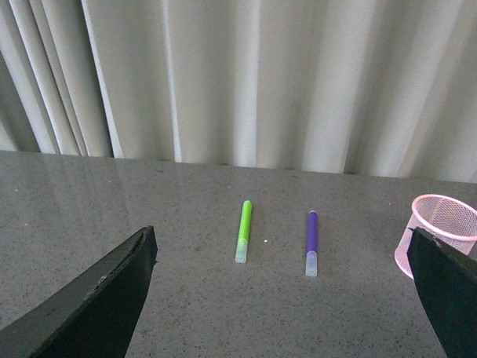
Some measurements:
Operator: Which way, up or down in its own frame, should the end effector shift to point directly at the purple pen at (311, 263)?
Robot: Down
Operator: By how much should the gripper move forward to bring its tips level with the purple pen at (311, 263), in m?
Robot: About 0.244 metres
